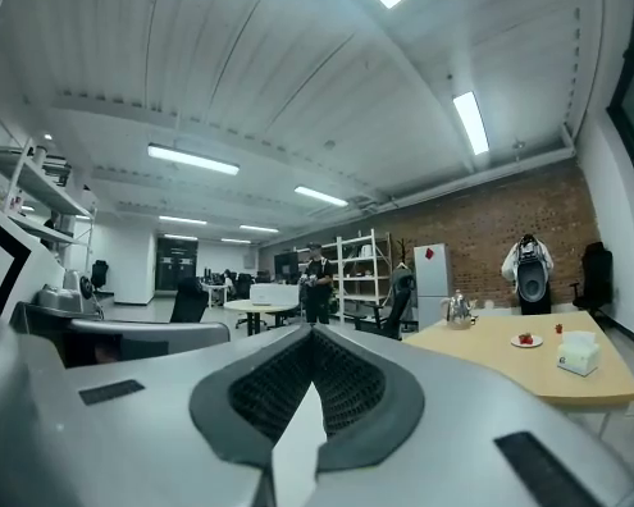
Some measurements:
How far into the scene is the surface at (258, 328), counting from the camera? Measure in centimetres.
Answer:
230.6 cm
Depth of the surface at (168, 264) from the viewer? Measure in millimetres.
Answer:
5137 mm
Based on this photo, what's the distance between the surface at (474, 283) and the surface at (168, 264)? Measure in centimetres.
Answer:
756.8 cm
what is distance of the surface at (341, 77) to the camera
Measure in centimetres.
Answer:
132.8 cm
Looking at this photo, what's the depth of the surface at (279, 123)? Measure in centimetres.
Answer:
191.9 cm
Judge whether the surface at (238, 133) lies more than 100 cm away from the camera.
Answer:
yep
